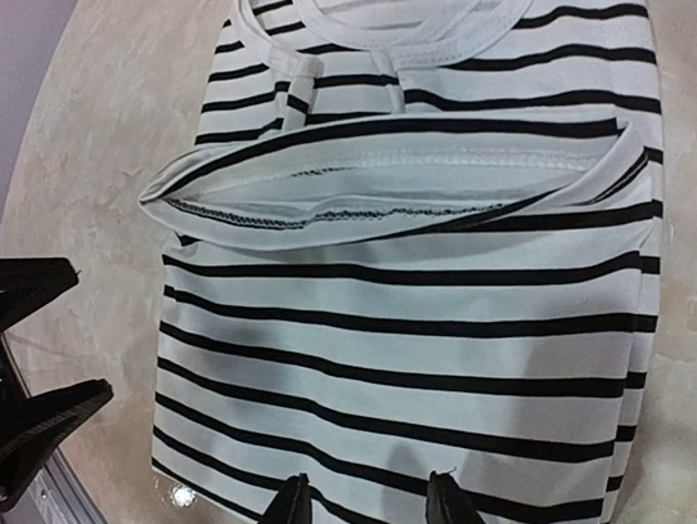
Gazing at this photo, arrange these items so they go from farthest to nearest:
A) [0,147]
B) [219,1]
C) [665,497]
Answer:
[0,147]
[219,1]
[665,497]

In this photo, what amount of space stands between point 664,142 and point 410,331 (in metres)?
0.114

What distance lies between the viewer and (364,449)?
152mm

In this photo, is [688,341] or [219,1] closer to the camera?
[688,341]

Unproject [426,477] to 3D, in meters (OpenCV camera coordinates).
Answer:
(0.026, 0.074, 0.137)

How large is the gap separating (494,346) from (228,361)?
0.117 meters

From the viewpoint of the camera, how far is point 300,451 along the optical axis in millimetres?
171

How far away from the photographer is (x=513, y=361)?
0.426 feet

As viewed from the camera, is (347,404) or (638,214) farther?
(347,404)

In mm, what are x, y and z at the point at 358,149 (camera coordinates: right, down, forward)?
(3, -40, 155)

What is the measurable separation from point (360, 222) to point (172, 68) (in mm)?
202

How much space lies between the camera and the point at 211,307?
0.198 m

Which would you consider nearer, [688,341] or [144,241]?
[688,341]

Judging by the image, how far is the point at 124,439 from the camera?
10.26 inches

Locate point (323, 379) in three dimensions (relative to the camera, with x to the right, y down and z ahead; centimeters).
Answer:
(-1.0, 4.6, 16.8)

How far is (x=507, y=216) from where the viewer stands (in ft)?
0.460

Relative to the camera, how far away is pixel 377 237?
151 mm

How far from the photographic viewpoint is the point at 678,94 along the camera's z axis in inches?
4.67

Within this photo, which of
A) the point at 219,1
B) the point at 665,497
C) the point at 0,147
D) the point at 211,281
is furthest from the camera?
the point at 0,147

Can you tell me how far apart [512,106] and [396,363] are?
0.102 metres

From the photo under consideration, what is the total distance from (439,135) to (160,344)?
0.168 metres

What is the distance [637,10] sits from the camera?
114 mm

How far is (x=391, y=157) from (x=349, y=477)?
0.388 ft
